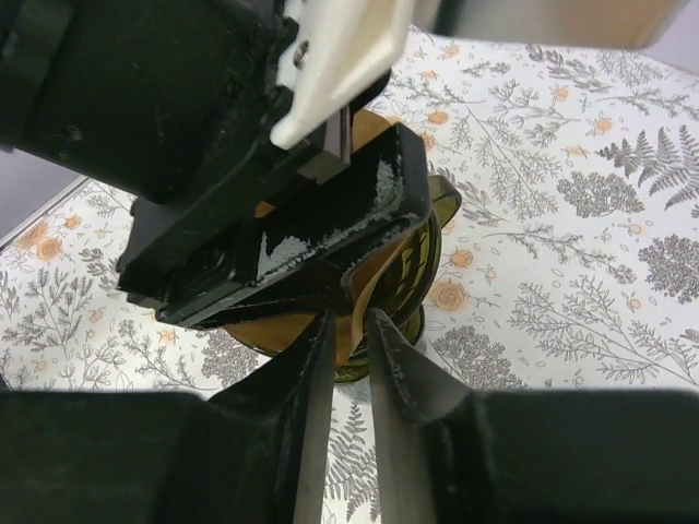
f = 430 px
**Estimate how far point (296, 243) lies from point (551, 246) in the physical scene. Roughly is fine.**
34 cm

**Is point (72, 135) in excess of 6 cm from the lens? (Y/N)**
Y

**What distance is point (44, 307) from the camera at? Roughly is fine.**
45 cm

**Point (551, 246) — depth? Roughly is fine.**
39 cm

**Which is closer to where the photo was taken from, point (125, 334) or point (296, 243)?**
point (296, 243)

